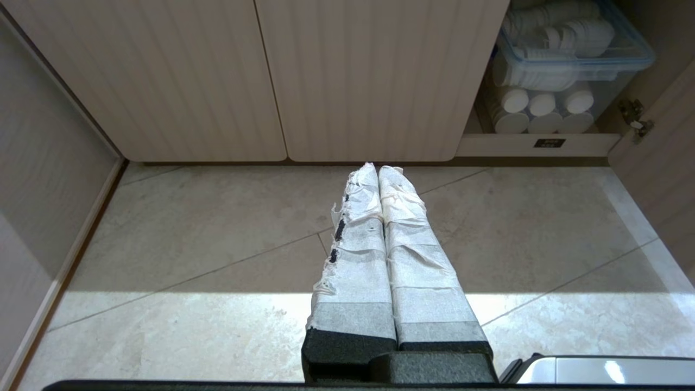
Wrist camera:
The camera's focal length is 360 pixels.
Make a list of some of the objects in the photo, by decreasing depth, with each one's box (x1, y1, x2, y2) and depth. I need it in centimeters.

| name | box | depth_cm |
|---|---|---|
| white paper cup | [493, 112, 529, 134] | 89.5 |
| white paper cup | [528, 111, 563, 134] | 89.1 |
| white paper cup | [558, 112, 594, 134] | 88.9 |
| white paper cup | [528, 91, 556, 117] | 84.4 |
| white paper cup | [496, 86, 529, 113] | 83.5 |
| white paper cup | [559, 81, 594, 114] | 82.8 |
| white paper cup | [491, 52, 511, 86] | 81.4 |
| white paper cup | [559, 26, 577, 53] | 81.1 |
| white paper cup | [544, 27, 561, 49] | 80.7 |
| clear plastic storage box | [478, 0, 655, 135] | 74.1 |
| beige wooden cabinet | [3, 0, 508, 162] | 71.7 |

